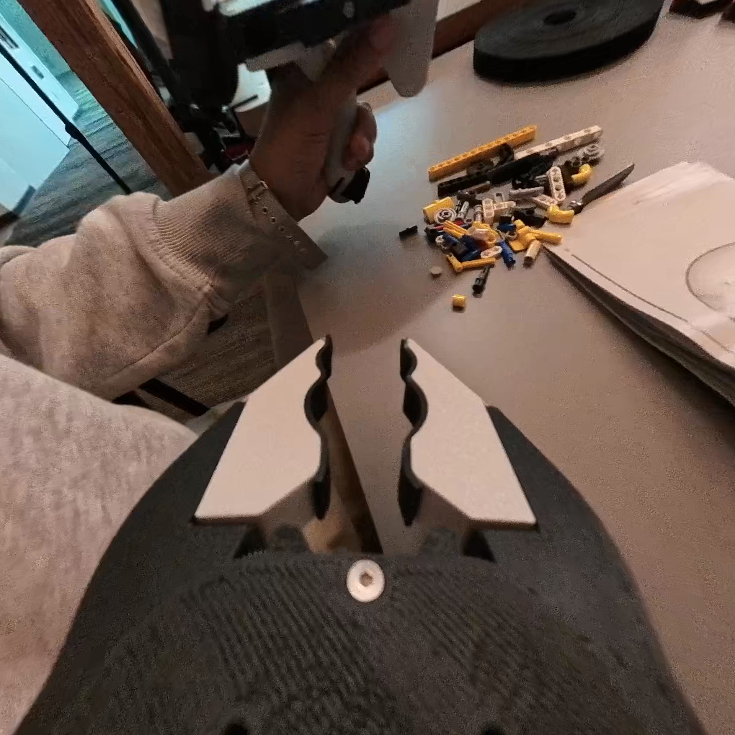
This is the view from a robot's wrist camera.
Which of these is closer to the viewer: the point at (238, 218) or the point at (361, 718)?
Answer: The point at (361, 718).
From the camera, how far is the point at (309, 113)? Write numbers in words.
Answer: One hundred ninety-one millimetres.
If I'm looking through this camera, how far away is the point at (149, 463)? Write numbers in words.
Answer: One hundred eighty-nine millimetres.
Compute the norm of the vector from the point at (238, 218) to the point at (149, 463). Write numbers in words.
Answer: One hundred seventy-two millimetres.
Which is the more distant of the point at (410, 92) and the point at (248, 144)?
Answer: The point at (248, 144).
